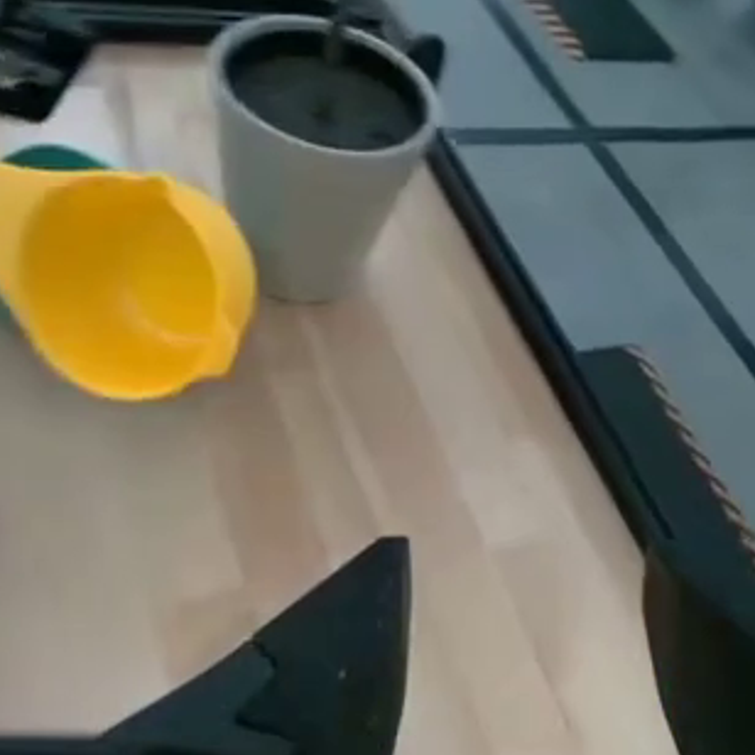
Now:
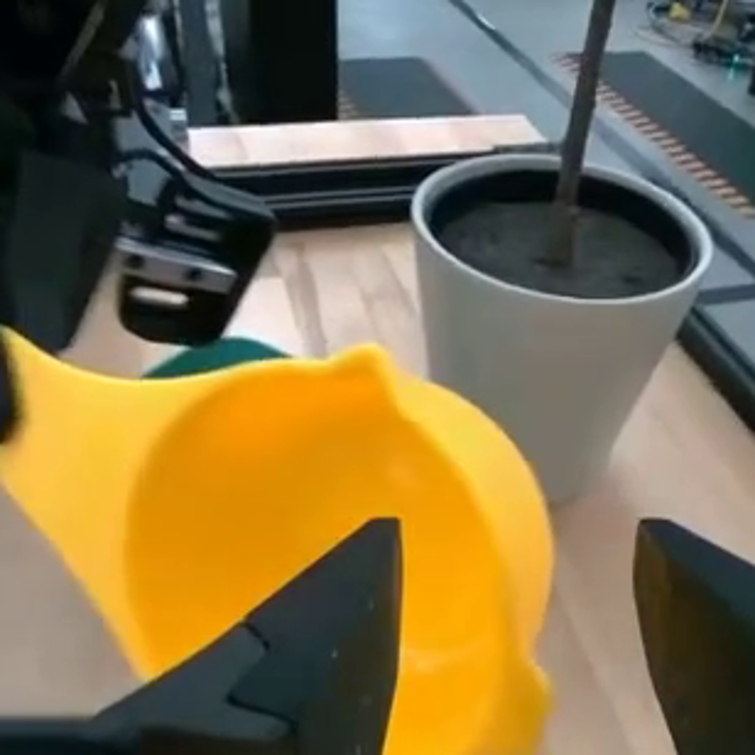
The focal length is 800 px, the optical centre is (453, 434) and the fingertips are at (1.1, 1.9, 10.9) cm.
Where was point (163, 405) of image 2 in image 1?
[31, 189]
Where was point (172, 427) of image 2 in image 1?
[40, 207]
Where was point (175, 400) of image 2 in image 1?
[38, 187]
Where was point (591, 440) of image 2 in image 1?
[345, 257]
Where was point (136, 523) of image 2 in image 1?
[29, 275]
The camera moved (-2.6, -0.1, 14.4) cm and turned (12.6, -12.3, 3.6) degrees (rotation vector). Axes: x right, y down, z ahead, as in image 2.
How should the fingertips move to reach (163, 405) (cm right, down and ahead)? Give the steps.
Same point in image 1: (31, 189)
Lens distortion: small
With the camera's turn undone = (31, 189) rotated by (-12.6, 12.3, -3.6) degrees = (235, 403)
Disparity in x = 235 - 163 = 72 px
Pixels from centre = 235 - 453 = -218 px
Depth = (focal length * move right - pixels from centre * move ahead) / disparity = (800 * (-2.6) - (-218) * 14.4) / 72 = (-2080 - (-3139.2)) / 72 = 1059.2 / 72 = 14.7 cm
Right of the camera = (x - centre x) * depth / focal length = (163 - 453) * 14.7 / 800 = -5.3 cm
Down from the camera = (y - centre y) * depth / focal length = (405 - 434) * 14.7 / 800 = -0.5 cm
Offset = (right, down, depth) - fingertips = (-5.3, -0.5, 14.7) - (1.1, 1.9, 10.9) = (-6.4, -2.4, 3.8) cm
Would the fingertips close on that exact spot? no
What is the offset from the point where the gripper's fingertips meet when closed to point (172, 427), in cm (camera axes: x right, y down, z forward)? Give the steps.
Same point in image 1: (40, 207)
Lens distortion: too large to triangulate
Estimated depth: about 14.1 cm
Right of the camera = (x - centre x) * depth / focal length = (172 - 453) * 14.1 / 800 = -5.0 cm
Down from the camera = (y - centre y) * depth / focal length = (427 - 434) * 14.1 / 800 = -0.1 cm
Offset = (right, down, depth) - fingertips = (-5.0, -0.1, 14.1) - (1.1, 1.9, 10.9) = (-6.1, -2.0, 3.2) cm
Would the fingertips close on that exact spot? no
